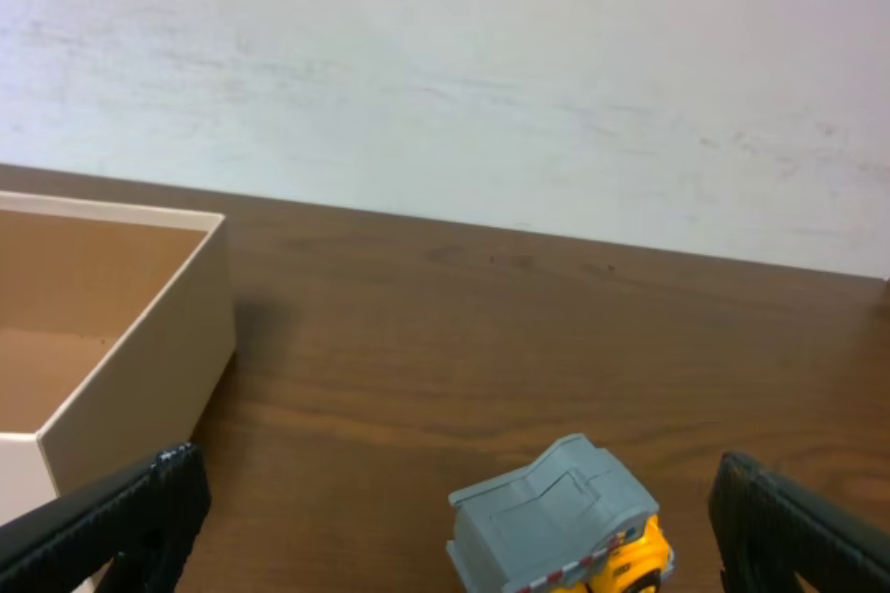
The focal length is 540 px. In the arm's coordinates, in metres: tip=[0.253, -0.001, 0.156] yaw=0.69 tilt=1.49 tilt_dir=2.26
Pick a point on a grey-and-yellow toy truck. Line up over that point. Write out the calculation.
Grey-and-yellow toy truck: pixel (557, 527)
Spot straight below the gripper: below the image
Error right in the image ≈ 0.050 m
Error up in the image ≈ 0.075 m
Image right, in the arm's axes = (cos(yaw), sin(yaw)) = (cos(0.69), sin(0.69)) = (0.771, 0.637)
Image up, in the arm's axes = (-sin(yaw), cos(yaw)) = (-0.637, 0.771)
Move = error right × image right + error up × image up = 0.050 × (0.771, 0.637) + 0.075 × (-0.637, 0.771) = (-0.009, 0.090) m
New position = tip + move = (0.253, -0.001) + (-0.009, 0.090) = (0.244, 0.089) m
Distance to move = √((-0.009)² + 0.090²) = 0.090 m
Lined up already (within 0.02 m)? 0.090 ≥ 0.02, so no
